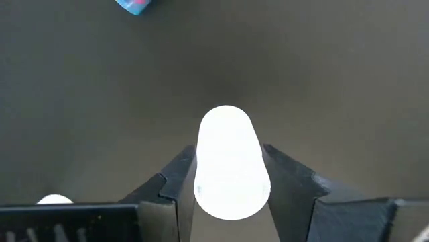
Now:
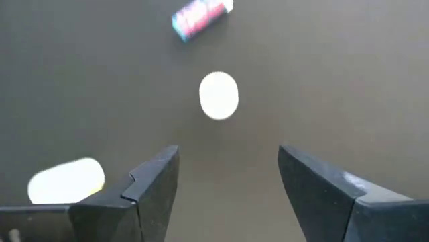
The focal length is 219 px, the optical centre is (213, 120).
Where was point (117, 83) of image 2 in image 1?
[57, 91]
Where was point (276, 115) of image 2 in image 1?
[301, 124]
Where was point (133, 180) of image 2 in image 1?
on the gripper
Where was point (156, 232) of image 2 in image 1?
on the gripper
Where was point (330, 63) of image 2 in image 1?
[405, 31]
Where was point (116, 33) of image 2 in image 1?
[27, 9]
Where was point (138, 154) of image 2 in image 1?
[113, 182]
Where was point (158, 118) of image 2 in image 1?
[128, 138]
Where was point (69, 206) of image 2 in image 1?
on the gripper
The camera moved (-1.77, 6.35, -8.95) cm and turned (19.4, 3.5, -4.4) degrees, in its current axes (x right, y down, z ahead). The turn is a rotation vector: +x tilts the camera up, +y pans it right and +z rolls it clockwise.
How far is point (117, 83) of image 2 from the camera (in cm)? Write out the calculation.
Same point in image 1: (57, 91)
Lens distortion: small
Corrected for the turn = (57, 91) rotated by (-19.4, -3.5, 4.4) degrees = (35, 153)
Disparity in x = 35 − 117 = -82 px
Pixels from centre = 35 − 213 = -178 px
Depth = (focal length × move right − pixels from centre × move ahead) / disparity = (219 × (-1.77) − (-178) × (-8.95)) / (-82) = (-387.63 − 1593.1) / (-82) = -1980.73 / (-82) = 24.2 cm
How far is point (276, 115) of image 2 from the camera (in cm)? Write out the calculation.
Same point in image 1: (301, 124)
Lens distortion: small
Corrected for the turn = (301, 124) rotated by (-19.4, -3.5, 4.4) degrees = (288, 207)
Disparity in y = 207 − 115 = 92 px
Pixels from centre = 207 − 120 = 87 px
Depth = (focal length × move down − pixels from centre × move ahead) / disparity = (219 × 6.35 − 87 × (-8.95)) / 92 = (1390.65 − (-778.65)) / 92 = 2169.3 / 92 = 23.6 cm
